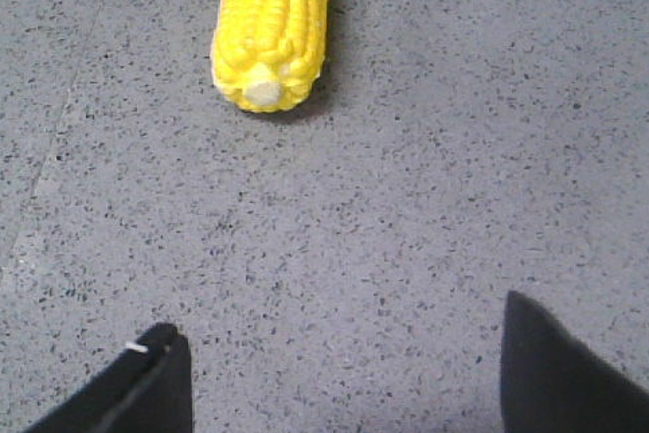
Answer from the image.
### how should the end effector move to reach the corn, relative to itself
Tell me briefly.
3.1 cm left, 3.6 cm up and 17.5 cm forward.

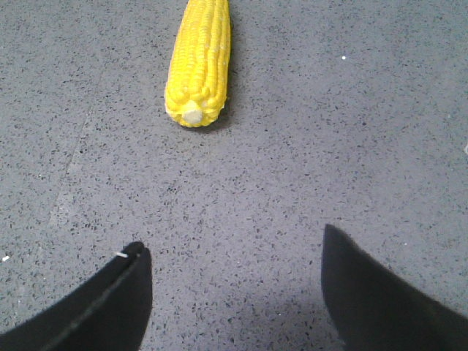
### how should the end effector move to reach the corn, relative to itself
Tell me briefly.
2.9 cm left, 3.8 cm up and 17.3 cm forward.

